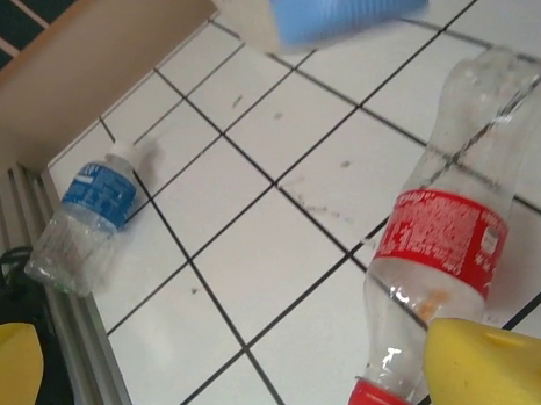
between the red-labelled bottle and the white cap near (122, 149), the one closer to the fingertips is the red-labelled bottle.
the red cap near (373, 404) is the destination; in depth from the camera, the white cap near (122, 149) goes closer
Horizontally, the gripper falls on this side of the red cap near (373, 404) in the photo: left
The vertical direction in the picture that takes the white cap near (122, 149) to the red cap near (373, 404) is down.
